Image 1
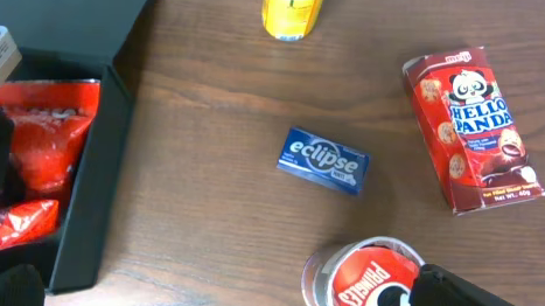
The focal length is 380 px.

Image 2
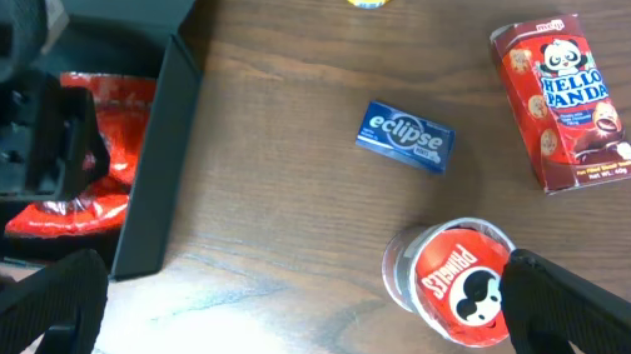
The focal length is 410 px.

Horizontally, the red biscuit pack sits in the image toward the right.
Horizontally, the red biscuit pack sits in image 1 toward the right.
